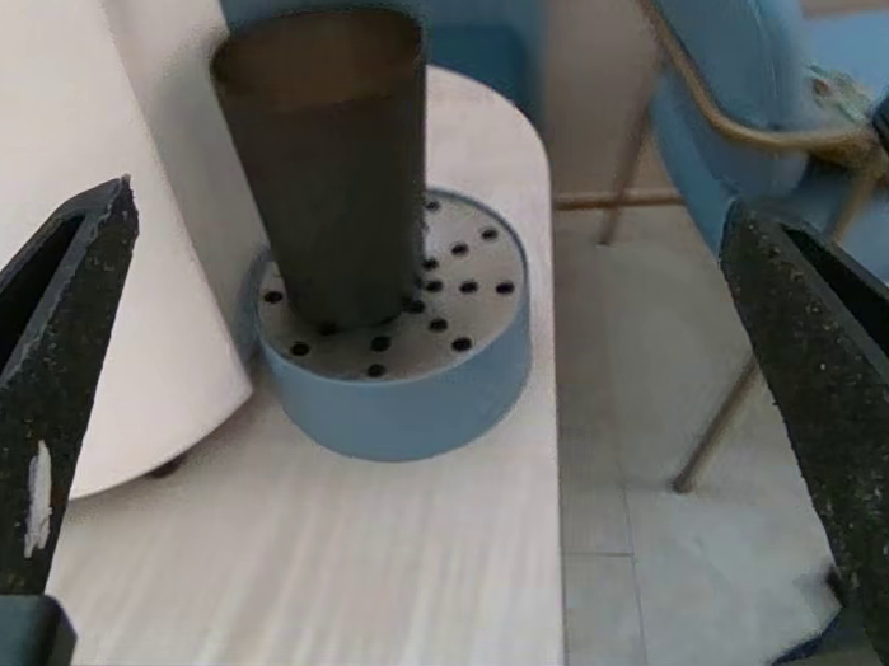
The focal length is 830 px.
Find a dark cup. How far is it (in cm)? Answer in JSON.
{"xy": [316, 70], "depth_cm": 33.0}
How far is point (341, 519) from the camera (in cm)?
34.1
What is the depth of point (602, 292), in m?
1.493
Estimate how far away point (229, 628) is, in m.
0.313
